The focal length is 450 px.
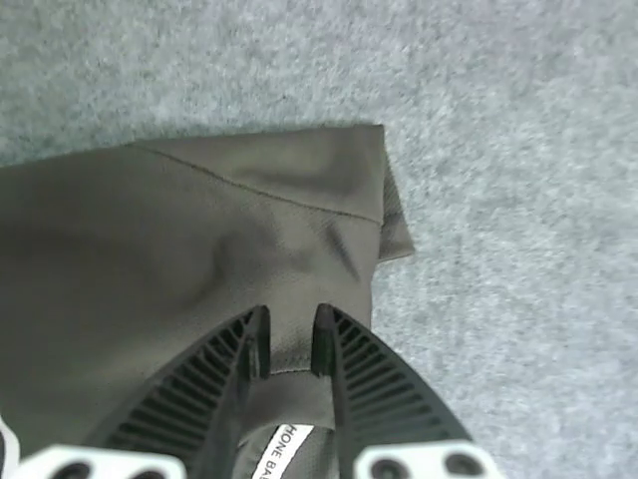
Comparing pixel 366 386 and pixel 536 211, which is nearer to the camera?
pixel 366 386

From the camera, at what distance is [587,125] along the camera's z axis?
19.8cm

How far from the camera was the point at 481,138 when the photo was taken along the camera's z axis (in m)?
0.19

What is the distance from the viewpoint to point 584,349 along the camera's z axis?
0.610ft

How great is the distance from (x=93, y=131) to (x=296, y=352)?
4.72 inches

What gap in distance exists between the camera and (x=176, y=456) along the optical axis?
78 millimetres

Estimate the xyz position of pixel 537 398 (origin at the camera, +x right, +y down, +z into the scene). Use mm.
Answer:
(90, 66, 182)

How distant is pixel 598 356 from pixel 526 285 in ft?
0.13

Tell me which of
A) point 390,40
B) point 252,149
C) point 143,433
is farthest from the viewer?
point 390,40

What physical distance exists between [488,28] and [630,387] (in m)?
0.16

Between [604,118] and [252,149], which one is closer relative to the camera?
[252,149]

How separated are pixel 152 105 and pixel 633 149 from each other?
0.21 metres

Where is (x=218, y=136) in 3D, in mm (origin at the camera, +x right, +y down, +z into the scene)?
(-38, -40, 184)

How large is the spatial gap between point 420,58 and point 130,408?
0.575ft

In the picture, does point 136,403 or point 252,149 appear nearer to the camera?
point 136,403

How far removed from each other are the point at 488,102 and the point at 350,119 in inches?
2.40

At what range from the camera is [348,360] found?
103 mm

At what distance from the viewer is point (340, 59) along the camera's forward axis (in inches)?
7.65

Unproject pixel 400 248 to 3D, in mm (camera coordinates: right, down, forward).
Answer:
(36, 6, 185)

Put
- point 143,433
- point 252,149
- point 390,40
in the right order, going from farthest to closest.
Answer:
point 390,40 > point 252,149 > point 143,433

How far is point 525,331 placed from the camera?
185 millimetres

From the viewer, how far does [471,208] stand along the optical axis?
0.623 ft

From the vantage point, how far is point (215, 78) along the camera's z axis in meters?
0.19
